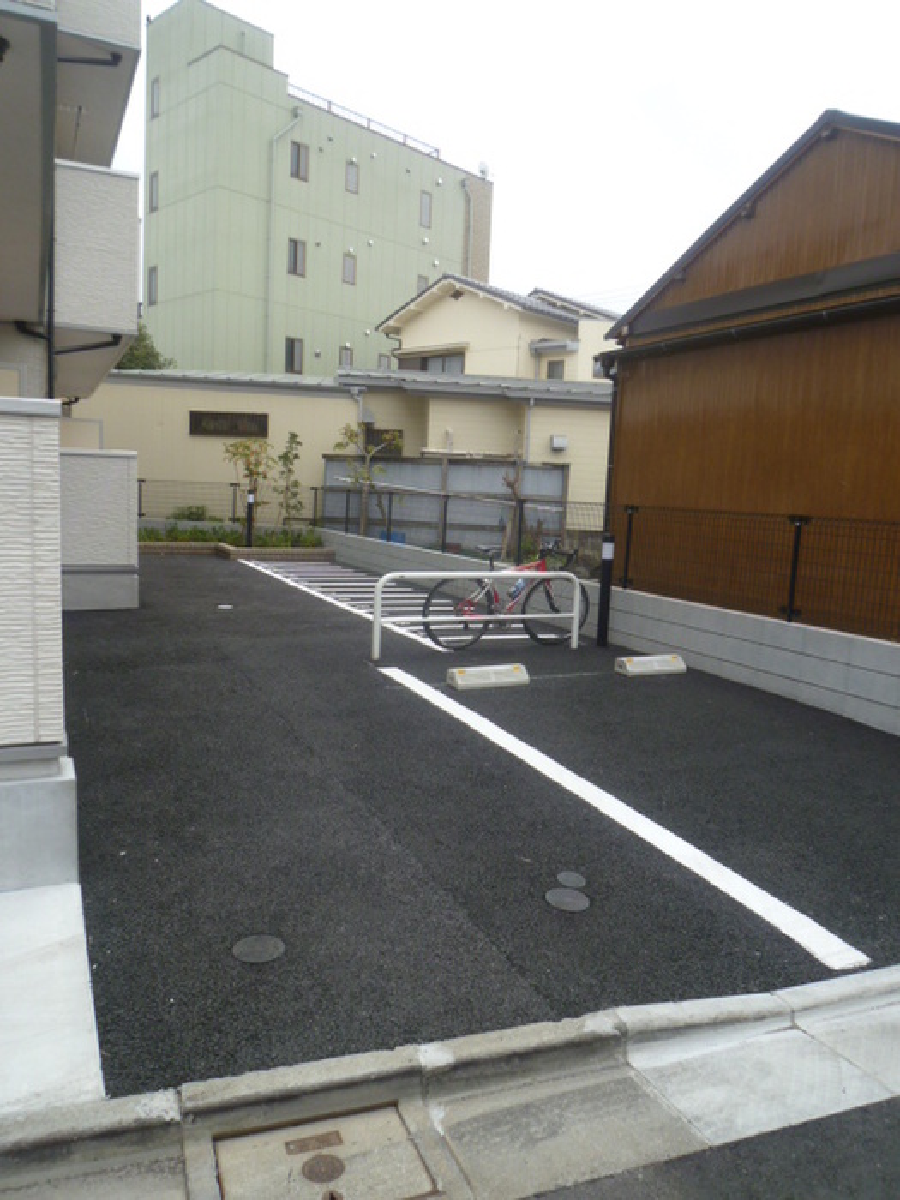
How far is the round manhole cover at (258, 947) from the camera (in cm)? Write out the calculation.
Edges: (231, 951), (285, 948)
True size ~ 16.7 cm
Size in pixels = sqrt((285 - 231)**2 + (951 - 948)**2) = 54 px
Focal length ~ 830 px
Depth = focal length * true size / size in pixels = 830 * 16.7 / 54 = 256.7 cm
